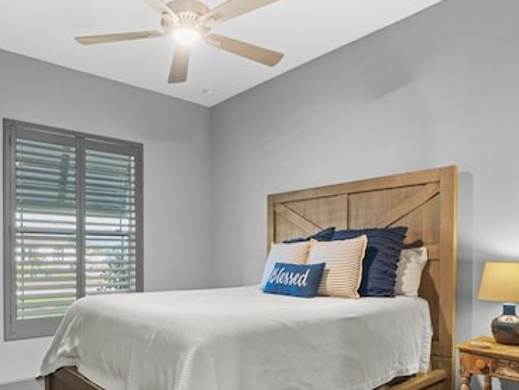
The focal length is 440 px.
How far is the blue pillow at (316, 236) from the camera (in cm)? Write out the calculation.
Edges: (283, 243), (336, 228)
True size ≈ 42.4 cm
Size in pixels = sqrt((336 - 283)^2 + (243 - 228)^2) = 55 px
Distance from the camera = focal length * true size / size in pixels = 440 * 42.4 / 55 = 339.2 cm
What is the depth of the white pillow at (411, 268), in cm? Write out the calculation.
Edges: (417, 247), (405, 296)
True size ≈ 33.9 cm
Size in pixels = sqrt((417 - 405)^2 + (296 - 247)^2) = 50 px
Distance from the camera = focal length * true size / size in pixels = 440 * 33.9 / 50 = 298.3 cm
